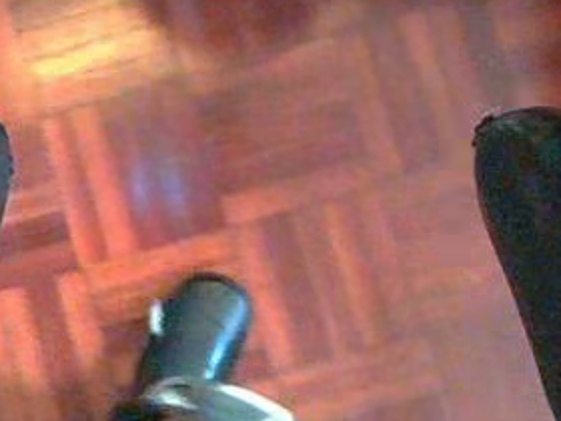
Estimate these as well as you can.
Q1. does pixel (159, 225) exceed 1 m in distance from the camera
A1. nope

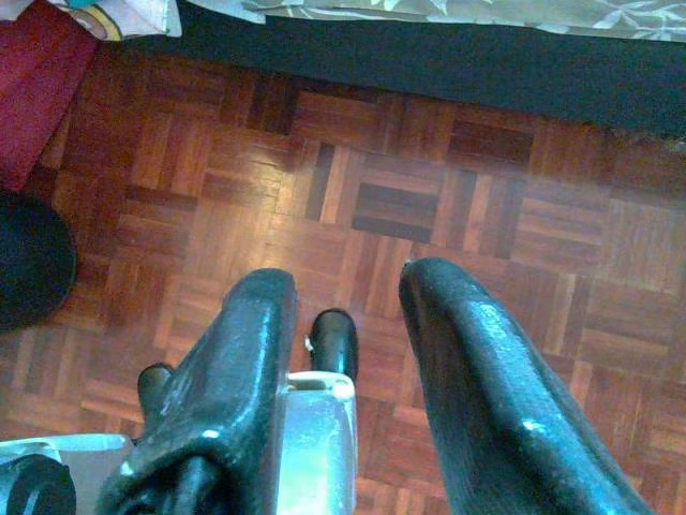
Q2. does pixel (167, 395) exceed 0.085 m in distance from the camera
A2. nope

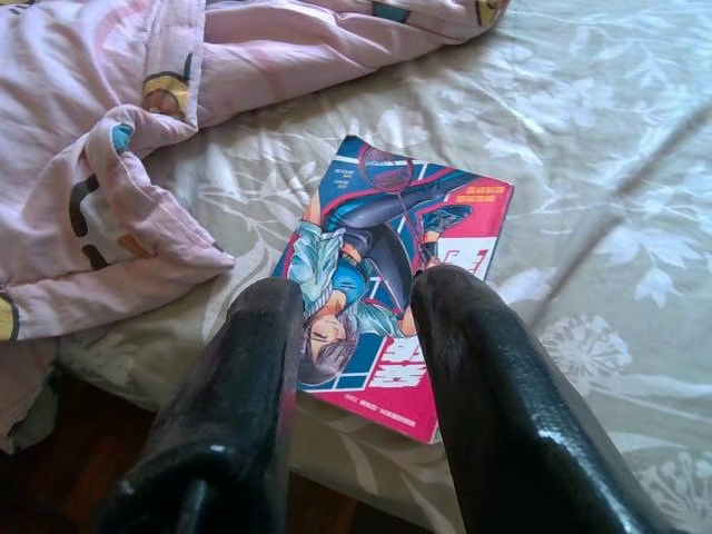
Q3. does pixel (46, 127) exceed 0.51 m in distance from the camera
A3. nope

